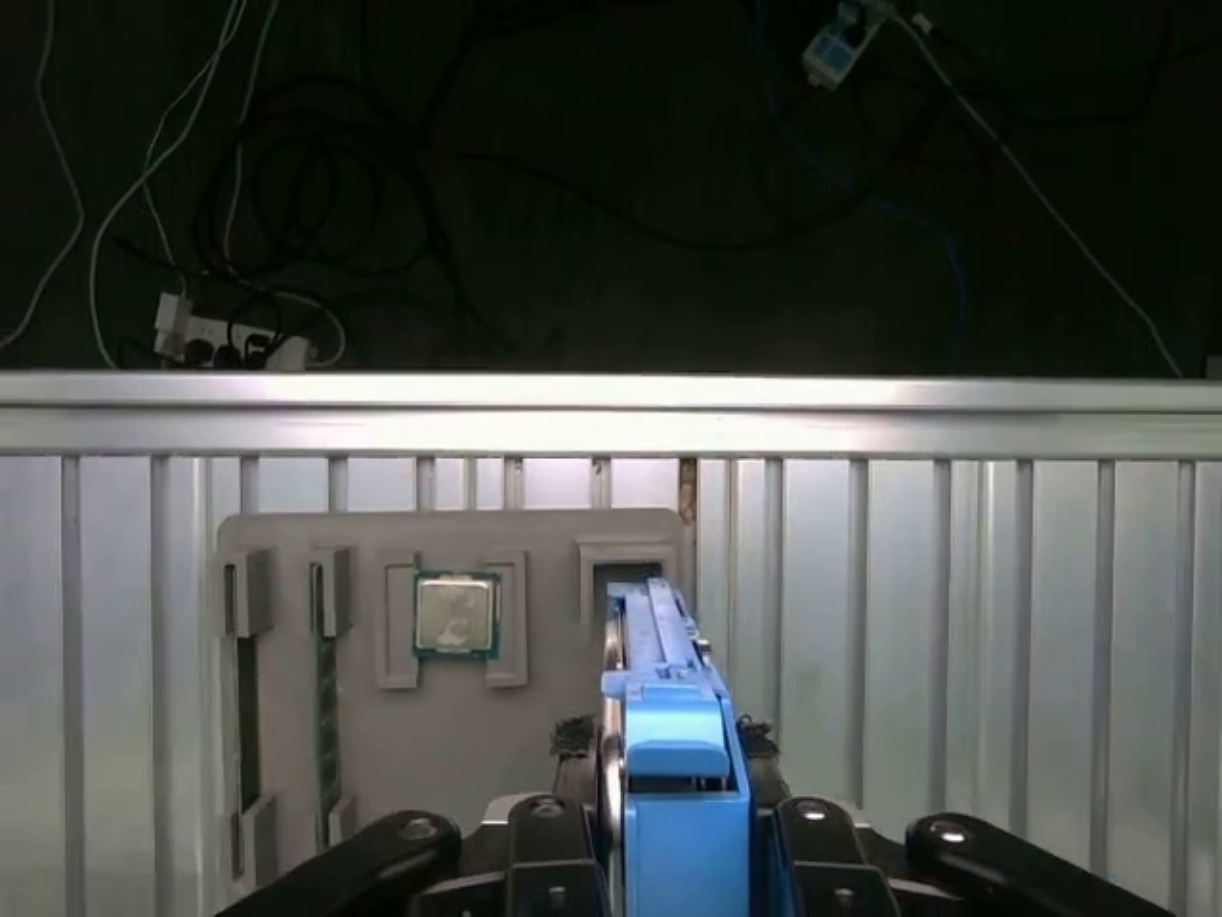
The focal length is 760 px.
will need to grip the small chip seen at (455,602), how wide is it
Answer in meters. Number only.
0.03
what is distance of the grey parts tray seen at (409,650) to the camera
Answer in meters. Number only.
0.32
